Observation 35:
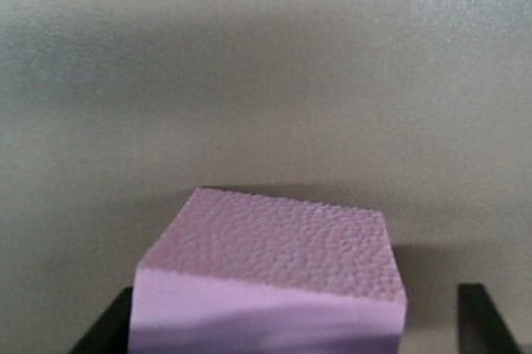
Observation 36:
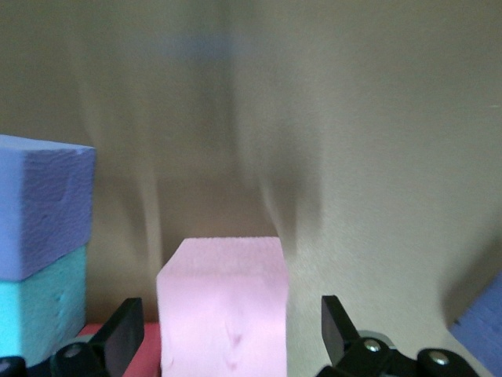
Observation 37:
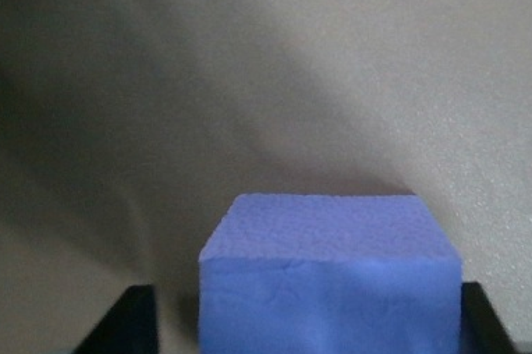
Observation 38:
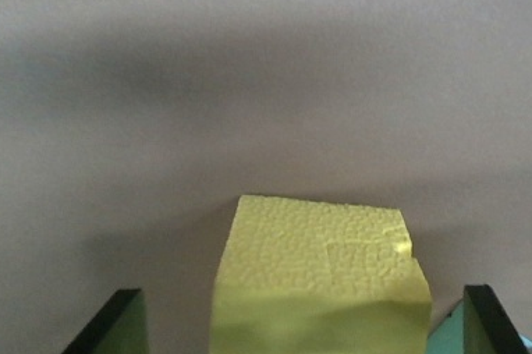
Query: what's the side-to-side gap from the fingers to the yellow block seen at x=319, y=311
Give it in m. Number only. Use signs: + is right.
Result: 0.005
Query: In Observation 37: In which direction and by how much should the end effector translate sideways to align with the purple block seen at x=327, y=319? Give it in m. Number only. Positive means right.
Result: 0.007
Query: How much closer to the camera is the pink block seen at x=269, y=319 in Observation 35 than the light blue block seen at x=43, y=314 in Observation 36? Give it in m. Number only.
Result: 0.037
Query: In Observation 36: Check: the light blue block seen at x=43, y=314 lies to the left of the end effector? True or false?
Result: true
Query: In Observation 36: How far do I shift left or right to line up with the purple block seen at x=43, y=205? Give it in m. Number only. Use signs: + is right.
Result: -0.089
